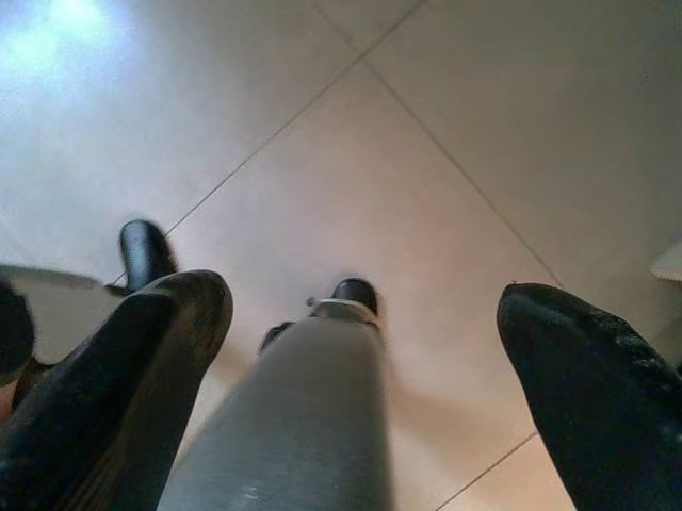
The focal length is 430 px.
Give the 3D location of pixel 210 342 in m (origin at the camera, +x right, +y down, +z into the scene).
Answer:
(-0.029, 0.020, 0.094)

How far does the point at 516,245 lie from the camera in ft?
1.95

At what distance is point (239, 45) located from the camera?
59.7cm

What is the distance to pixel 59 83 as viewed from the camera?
0.61m

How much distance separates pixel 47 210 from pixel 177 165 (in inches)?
8.11

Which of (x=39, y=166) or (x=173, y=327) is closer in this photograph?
(x=173, y=327)

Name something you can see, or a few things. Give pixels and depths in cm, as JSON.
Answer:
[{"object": "tiled floor", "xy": [448, 128], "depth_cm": 58.7}]

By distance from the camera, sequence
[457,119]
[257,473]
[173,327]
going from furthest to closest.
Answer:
[457,119]
[257,473]
[173,327]

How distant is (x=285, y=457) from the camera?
117mm

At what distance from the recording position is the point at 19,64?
0.60 m

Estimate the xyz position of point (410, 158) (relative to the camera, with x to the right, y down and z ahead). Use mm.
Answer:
(95, -127, 591)

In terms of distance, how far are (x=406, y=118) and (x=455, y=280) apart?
23.3cm

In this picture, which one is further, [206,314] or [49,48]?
[49,48]

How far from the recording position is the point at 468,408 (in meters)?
0.61

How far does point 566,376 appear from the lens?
75 mm

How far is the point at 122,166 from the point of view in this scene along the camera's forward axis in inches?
24.45

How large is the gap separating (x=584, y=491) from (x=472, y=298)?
549 mm

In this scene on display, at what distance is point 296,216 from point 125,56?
1.092 ft
